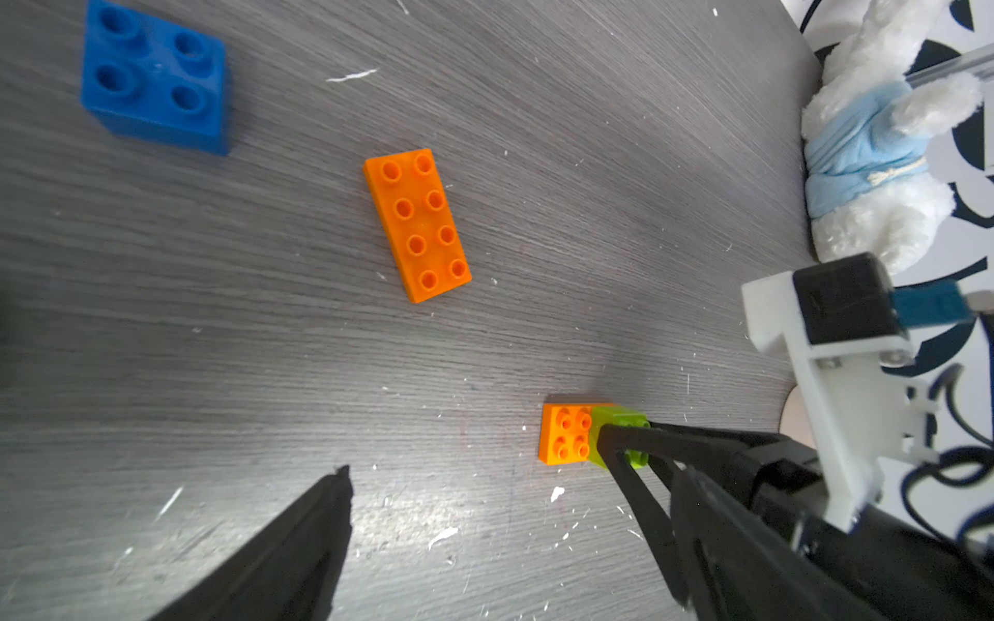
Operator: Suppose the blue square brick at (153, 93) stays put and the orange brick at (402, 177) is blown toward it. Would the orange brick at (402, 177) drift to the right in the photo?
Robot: no
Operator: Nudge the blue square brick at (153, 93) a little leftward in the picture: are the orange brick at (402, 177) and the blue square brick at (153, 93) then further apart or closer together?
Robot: further apart
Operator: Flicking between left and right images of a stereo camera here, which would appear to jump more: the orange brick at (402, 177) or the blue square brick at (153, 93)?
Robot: the blue square brick
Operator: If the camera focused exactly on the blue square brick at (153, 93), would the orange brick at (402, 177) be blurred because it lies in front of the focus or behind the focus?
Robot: behind the focus
